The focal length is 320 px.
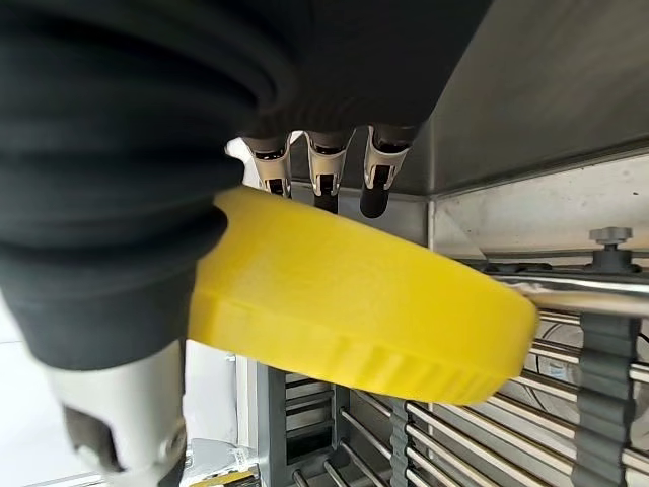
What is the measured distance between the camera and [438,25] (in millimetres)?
61

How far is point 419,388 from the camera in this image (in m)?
0.104

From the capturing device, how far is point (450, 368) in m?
0.105

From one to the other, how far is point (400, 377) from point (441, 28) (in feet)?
0.295

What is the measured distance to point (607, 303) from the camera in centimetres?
11.1

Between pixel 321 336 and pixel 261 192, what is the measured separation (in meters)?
0.045

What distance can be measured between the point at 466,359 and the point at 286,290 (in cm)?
6.5

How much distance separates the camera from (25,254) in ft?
0.145

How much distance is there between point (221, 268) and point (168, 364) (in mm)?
33

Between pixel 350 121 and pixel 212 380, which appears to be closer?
pixel 350 121

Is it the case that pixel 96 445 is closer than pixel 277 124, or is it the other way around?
pixel 96 445

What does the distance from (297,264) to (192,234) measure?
0.126 feet

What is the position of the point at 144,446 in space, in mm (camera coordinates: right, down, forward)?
(-32, 36, 63)

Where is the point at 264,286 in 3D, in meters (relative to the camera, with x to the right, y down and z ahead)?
(-0.013, 0.007, 0.090)

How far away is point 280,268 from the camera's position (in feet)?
0.299

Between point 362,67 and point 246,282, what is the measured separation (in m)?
0.060

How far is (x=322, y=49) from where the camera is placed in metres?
0.064

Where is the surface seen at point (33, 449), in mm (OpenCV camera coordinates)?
(-311, 213, 362)

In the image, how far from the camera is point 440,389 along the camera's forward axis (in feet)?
0.354

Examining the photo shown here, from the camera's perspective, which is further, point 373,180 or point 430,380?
point 373,180

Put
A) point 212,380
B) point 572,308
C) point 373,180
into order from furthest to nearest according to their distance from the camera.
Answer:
point 212,380
point 373,180
point 572,308

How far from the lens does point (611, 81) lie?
0.155 meters

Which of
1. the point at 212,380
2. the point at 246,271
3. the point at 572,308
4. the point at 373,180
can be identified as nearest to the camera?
the point at 246,271
